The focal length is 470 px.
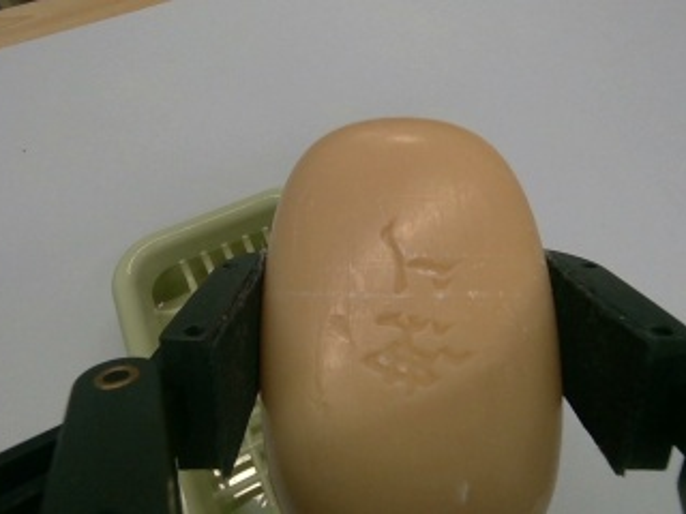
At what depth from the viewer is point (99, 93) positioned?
25.9 cm

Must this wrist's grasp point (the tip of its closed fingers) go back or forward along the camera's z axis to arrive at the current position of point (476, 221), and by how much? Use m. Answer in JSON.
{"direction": "back", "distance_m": 0.031}

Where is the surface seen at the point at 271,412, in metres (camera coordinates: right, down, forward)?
(-0.012, 0.026, 0.078)

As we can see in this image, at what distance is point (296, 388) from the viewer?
7.5cm

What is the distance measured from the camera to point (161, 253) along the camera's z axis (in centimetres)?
17.7

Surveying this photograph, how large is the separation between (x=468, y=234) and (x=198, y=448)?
5.5cm

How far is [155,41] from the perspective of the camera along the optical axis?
0.28 m

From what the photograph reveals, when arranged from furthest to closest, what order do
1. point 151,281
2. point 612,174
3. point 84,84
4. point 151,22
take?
point 151,22 → point 84,84 → point 612,174 → point 151,281

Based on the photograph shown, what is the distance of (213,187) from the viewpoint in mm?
227

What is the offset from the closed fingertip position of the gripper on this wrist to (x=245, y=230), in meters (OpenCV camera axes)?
(-0.051, -0.018, 0.074)

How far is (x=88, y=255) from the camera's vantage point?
0.687 feet

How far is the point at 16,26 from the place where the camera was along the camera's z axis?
0.30 meters

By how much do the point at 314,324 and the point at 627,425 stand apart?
5.0cm

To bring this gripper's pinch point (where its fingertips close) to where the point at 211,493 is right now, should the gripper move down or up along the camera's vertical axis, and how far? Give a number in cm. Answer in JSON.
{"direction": "down", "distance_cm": 6.8}

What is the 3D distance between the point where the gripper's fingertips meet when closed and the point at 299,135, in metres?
0.15

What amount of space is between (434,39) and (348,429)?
0.872 ft

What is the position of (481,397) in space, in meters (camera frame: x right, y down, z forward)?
(0.021, 0.022, 0.071)

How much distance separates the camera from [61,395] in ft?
0.59

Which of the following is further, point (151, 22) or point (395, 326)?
point (151, 22)

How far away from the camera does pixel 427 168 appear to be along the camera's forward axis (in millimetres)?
86

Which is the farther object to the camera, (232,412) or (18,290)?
(18,290)

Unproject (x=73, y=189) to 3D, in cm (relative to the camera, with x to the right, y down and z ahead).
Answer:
(-13.0, -3.3, 22.7)

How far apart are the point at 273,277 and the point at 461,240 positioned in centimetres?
3.4

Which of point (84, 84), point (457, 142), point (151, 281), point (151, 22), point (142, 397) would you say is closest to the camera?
point (142, 397)

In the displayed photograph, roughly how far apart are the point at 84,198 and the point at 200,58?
10.7cm

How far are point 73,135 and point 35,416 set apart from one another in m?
0.14

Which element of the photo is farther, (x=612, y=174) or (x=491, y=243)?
(x=612, y=174)
